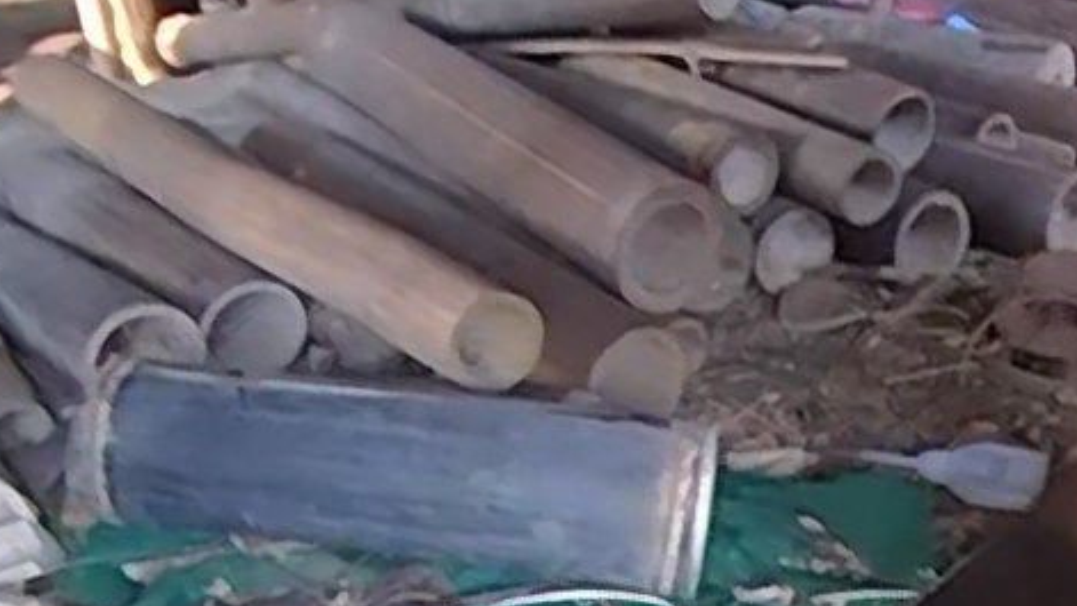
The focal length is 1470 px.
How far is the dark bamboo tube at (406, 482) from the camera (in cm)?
65.2
